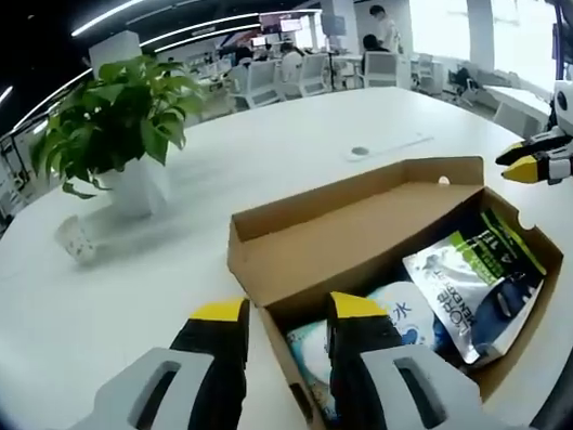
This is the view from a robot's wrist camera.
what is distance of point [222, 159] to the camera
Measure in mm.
About 549 mm

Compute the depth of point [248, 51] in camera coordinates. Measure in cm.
About 218.0 cm

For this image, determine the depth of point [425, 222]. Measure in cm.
About 19.1 cm

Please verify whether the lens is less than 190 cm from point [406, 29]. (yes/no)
No

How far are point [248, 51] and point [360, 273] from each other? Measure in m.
About 2.847 m

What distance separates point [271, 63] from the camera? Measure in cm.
About 225.3 cm

